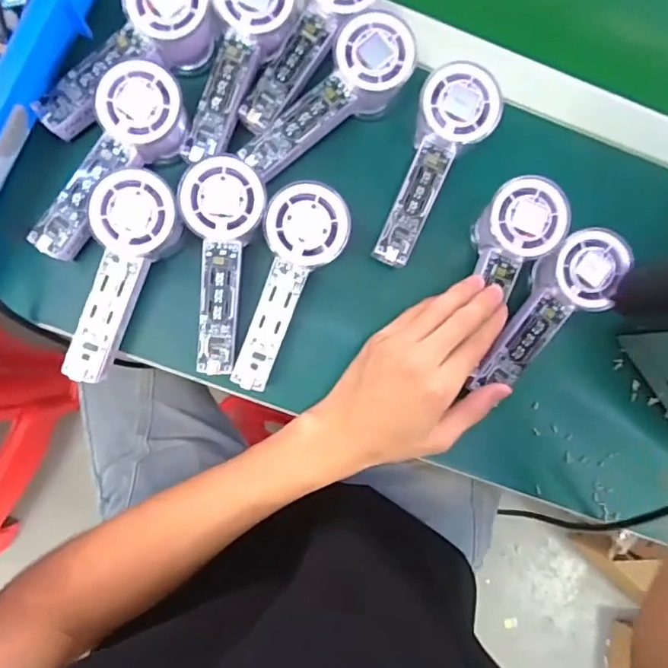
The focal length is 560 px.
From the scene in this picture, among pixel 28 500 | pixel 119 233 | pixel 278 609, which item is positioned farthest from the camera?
pixel 28 500

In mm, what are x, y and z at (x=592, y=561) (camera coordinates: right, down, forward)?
(553, 486, 1191)

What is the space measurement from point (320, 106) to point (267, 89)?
4.2 cm

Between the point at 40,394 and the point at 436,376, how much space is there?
904 millimetres

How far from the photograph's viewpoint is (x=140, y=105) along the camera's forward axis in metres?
0.38

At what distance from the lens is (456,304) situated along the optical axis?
0.39 metres

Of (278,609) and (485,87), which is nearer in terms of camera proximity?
(278,609)

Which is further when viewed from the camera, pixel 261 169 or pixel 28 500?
pixel 28 500

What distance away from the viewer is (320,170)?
0.45 meters

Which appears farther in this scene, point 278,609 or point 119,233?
point 119,233

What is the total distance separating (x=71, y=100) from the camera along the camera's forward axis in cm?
39.8

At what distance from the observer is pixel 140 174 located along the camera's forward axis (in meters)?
0.37

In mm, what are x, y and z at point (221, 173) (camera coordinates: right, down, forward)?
(-77, -109, 377)

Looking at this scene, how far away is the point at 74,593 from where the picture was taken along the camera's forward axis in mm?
358

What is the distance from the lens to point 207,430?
0.59m

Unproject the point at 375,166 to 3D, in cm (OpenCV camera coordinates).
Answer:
(3.4, -13.9, 46.1)

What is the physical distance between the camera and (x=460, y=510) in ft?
1.97

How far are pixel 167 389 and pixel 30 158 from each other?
0.27 metres

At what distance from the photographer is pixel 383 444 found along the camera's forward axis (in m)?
0.38

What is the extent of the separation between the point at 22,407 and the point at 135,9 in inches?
32.62

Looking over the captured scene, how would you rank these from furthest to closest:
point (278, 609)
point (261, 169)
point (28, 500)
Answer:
point (28, 500) → point (261, 169) → point (278, 609)

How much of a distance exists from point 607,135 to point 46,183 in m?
0.42

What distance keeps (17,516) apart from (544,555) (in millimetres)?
1100
